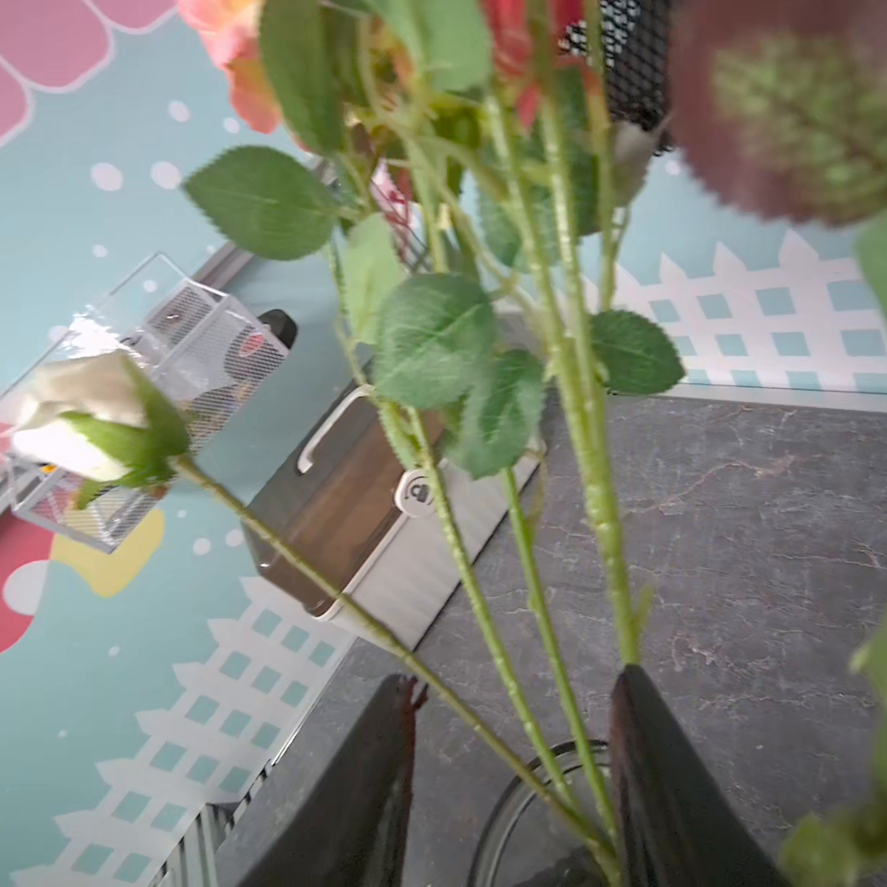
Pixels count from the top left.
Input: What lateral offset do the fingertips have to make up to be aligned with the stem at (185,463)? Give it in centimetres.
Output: left: 14 cm
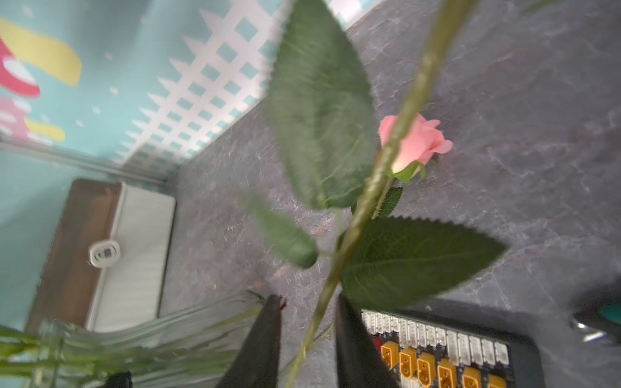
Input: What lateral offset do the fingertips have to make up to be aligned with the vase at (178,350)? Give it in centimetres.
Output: left: 14 cm
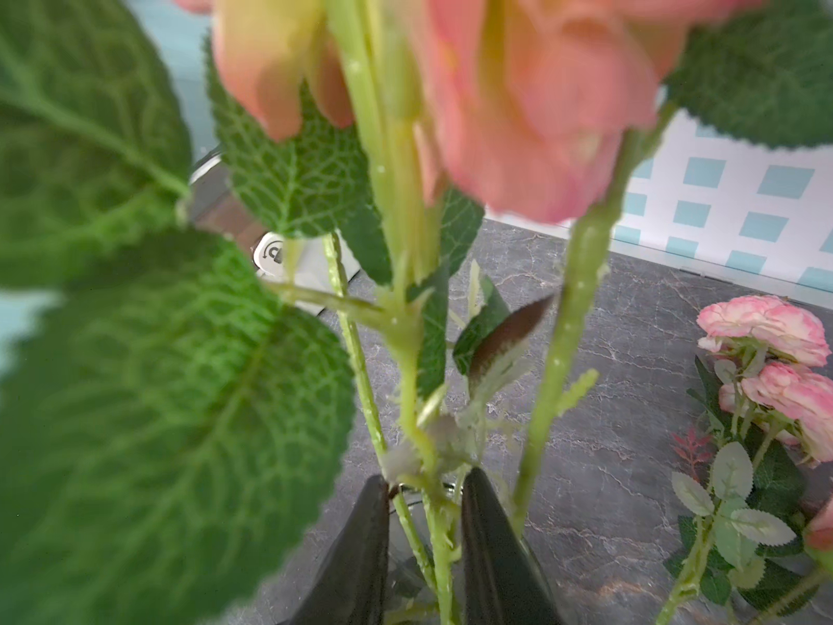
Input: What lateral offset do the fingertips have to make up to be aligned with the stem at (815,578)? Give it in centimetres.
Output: right: 27 cm
